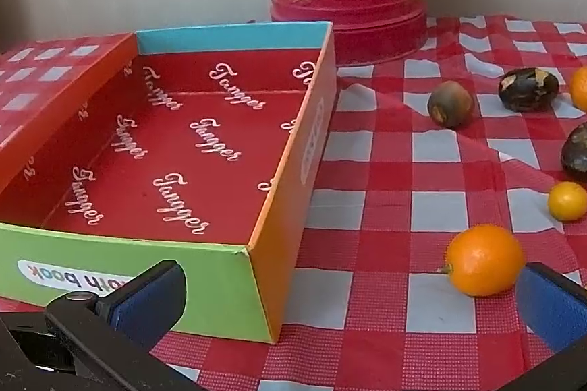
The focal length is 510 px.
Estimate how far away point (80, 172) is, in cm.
30.2
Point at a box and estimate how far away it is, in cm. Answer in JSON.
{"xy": [182, 148], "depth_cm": 32.7}
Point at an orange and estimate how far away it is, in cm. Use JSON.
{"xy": [486, 257], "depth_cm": 20.0}
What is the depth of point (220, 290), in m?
0.176
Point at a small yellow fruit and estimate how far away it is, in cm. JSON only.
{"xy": [568, 200], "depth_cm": 24.1}
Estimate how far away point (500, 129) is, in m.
0.331
